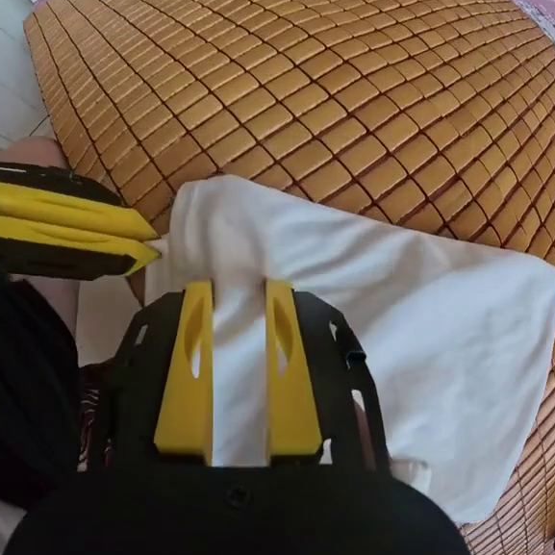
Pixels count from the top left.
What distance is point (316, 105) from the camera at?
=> about 0.195 m
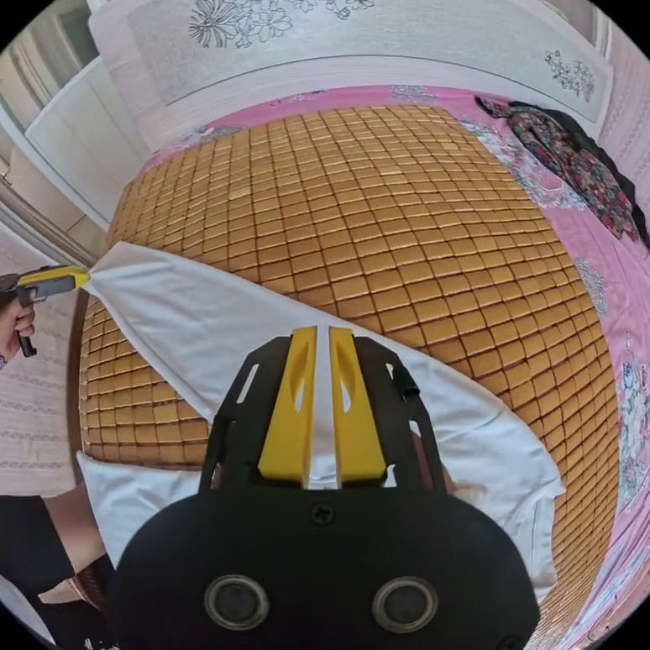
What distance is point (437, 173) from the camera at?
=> about 0.300 m
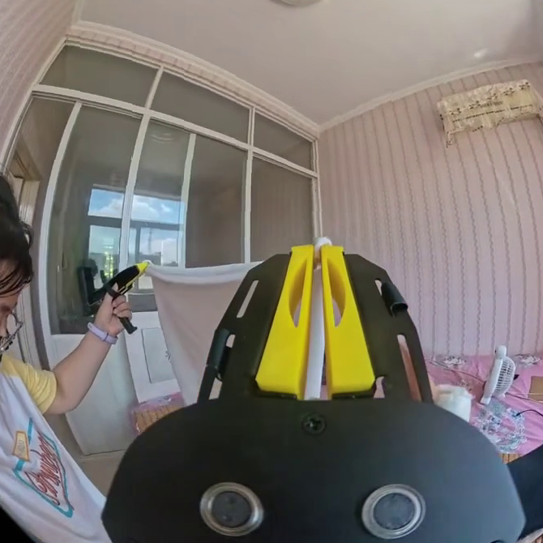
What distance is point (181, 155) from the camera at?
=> about 1.573 m
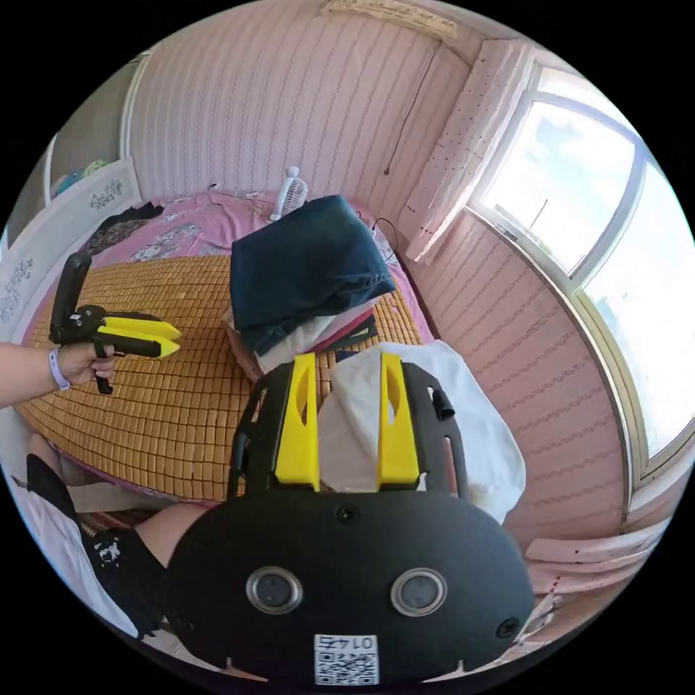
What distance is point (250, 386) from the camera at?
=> about 0.425 m
